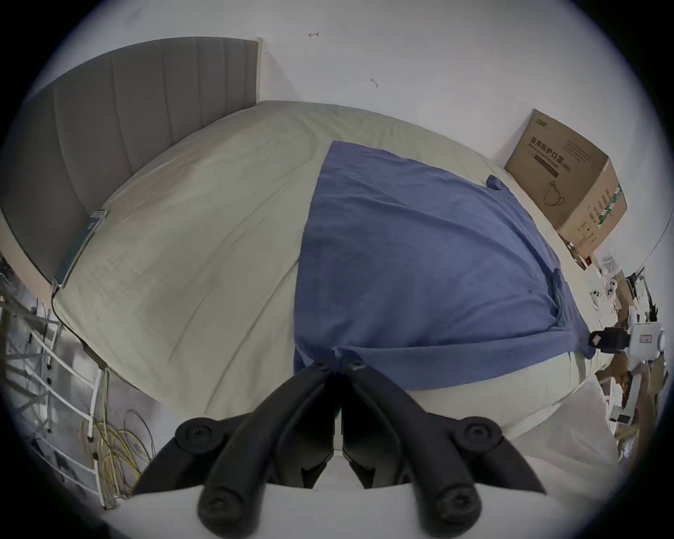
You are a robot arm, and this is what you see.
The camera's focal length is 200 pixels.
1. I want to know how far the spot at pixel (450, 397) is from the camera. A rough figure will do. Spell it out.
Thirteen centimetres
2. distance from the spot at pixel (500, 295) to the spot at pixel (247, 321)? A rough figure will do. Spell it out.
Twenty-nine centimetres
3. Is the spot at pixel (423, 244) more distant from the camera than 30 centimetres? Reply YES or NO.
NO
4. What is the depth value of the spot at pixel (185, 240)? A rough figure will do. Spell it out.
Nineteen centimetres
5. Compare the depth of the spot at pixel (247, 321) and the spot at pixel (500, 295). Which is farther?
The spot at pixel (500, 295)
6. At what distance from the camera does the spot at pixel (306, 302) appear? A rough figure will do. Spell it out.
Seventeen centimetres
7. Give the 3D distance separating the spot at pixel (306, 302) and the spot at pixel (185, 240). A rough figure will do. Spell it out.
Sixteen centimetres
